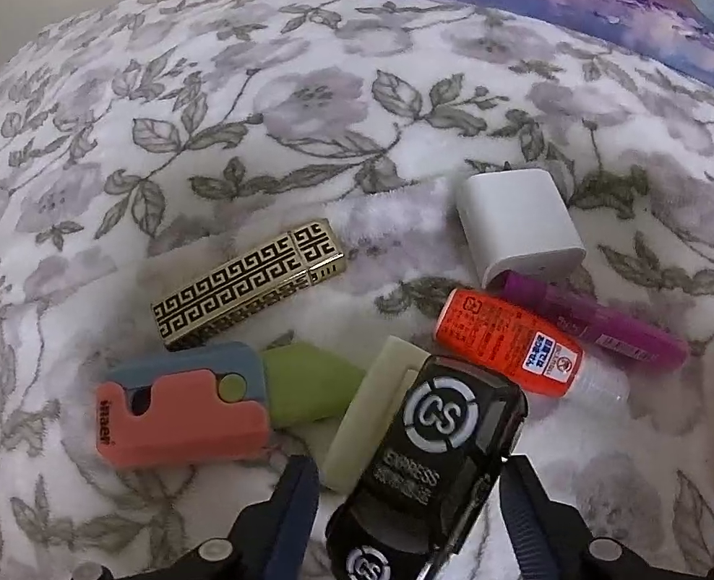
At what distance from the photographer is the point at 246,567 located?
68mm

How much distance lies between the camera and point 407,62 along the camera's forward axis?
0.25 metres

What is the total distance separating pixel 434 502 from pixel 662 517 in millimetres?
111

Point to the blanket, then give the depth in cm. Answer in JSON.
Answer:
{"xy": [335, 74], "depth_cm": 25.3}

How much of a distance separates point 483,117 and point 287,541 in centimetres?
22.2

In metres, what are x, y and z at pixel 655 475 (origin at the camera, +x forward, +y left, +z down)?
(0.132, -0.115, 0.069)

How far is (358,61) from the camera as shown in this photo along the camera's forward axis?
258 millimetres

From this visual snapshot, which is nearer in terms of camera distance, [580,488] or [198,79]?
[580,488]

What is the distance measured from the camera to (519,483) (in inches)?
3.56

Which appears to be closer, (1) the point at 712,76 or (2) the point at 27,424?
(2) the point at 27,424

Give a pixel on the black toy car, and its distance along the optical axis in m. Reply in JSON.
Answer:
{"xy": [429, 485], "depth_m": 0.093}

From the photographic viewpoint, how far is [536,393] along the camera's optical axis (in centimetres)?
15.3

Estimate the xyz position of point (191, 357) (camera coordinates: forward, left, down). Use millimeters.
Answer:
(154, 61, 23)

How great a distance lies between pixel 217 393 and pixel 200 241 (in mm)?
71

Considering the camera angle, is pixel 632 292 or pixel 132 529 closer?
pixel 132 529

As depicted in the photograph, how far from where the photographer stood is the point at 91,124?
264 millimetres

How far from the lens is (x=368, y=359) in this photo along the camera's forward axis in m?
0.17

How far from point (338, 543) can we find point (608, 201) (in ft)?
0.63

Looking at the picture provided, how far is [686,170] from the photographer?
7.97 inches
